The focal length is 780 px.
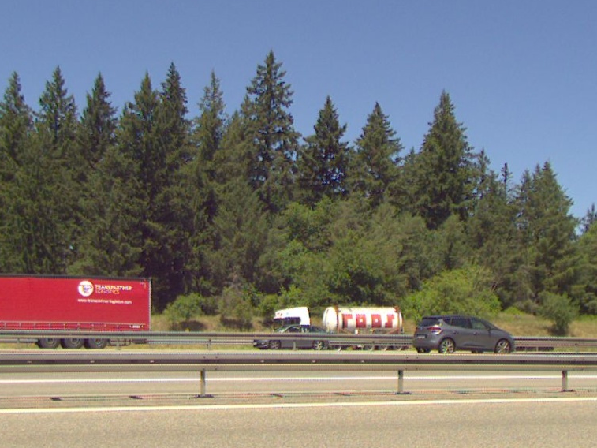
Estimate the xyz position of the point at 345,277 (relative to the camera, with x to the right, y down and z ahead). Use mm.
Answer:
(4706, 5241, 79640)

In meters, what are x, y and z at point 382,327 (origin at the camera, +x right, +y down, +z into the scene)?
(3.28, 3.94, 30.61)

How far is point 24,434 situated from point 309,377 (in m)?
9.89

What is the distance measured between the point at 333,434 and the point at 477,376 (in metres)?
10.7

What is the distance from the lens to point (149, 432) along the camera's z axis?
8.45m

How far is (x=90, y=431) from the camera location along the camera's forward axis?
331 inches

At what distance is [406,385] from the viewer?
15.8 meters

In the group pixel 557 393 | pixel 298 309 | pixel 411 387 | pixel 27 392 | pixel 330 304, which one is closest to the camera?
pixel 27 392

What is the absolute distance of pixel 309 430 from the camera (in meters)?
8.96

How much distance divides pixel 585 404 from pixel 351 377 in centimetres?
604

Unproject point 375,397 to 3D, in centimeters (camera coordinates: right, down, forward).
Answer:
(126, 272, 1263)

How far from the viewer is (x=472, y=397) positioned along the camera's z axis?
12.9 m

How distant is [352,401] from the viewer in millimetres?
12081

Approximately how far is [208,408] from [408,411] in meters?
2.87

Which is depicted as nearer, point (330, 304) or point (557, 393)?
point (557, 393)

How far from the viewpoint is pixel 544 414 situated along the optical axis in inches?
440

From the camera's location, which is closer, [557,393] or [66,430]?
[66,430]

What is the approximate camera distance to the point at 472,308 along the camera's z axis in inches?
3157

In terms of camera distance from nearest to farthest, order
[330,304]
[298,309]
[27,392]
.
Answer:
[27,392] < [298,309] < [330,304]

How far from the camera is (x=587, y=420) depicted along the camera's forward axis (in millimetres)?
10819

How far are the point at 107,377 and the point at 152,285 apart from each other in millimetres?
28403

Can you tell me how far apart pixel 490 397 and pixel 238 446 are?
668 centimetres

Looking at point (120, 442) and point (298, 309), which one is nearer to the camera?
point (120, 442)
